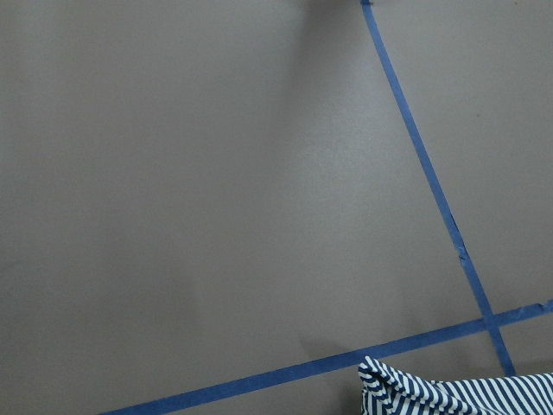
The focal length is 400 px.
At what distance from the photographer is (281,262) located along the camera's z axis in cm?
32.0

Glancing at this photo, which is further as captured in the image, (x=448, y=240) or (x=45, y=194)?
(x=448, y=240)

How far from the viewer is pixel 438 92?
15.69 inches

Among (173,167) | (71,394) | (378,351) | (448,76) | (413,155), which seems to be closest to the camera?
(71,394)

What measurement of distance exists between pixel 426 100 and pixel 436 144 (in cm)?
4.9

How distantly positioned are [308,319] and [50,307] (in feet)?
0.620

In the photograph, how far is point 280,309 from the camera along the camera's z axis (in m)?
0.308

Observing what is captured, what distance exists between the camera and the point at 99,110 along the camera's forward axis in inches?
13.83

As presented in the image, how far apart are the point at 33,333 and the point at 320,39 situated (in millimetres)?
360

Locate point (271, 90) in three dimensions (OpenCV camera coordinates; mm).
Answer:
(-5, -112, 377)

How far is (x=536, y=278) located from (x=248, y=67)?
31.8 centimetres

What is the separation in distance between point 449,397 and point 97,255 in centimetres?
28.0

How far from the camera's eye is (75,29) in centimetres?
37.8

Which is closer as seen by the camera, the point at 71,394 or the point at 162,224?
the point at 71,394

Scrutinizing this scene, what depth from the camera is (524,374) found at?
0.311 m

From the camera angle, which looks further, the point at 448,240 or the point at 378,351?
the point at 448,240

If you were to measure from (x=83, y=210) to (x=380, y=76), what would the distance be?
29.9 cm

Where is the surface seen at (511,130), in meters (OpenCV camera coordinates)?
(0.229, -0.077, 0.393)

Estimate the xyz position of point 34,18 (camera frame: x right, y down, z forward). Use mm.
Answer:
(-230, -181, 378)

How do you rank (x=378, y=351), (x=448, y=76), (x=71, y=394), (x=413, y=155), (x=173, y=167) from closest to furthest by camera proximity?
(x=71, y=394), (x=378, y=351), (x=173, y=167), (x=413, y=155), (x=448, y=76)

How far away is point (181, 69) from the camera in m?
0.375

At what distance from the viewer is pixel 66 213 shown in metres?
0.316

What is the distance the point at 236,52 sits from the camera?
38.9cm
